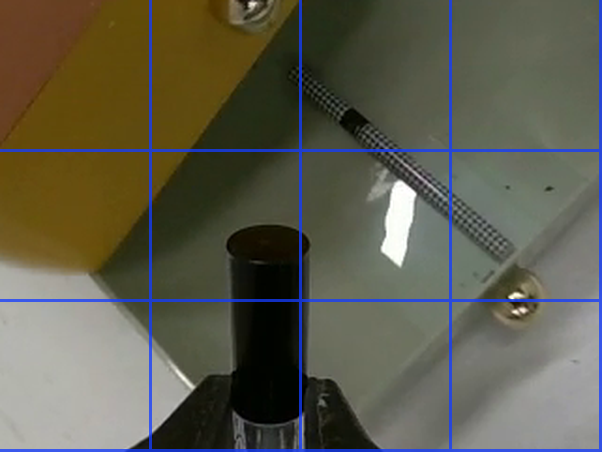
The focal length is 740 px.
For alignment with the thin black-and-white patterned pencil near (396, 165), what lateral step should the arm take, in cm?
4.9 cm to the right.
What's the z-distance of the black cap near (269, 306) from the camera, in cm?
About 12.7 cm.
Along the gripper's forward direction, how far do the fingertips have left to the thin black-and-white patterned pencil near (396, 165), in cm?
About 18.3 cm.
